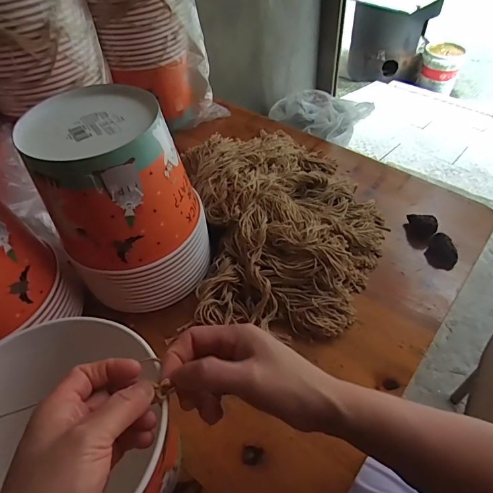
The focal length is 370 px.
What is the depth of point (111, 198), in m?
0.351
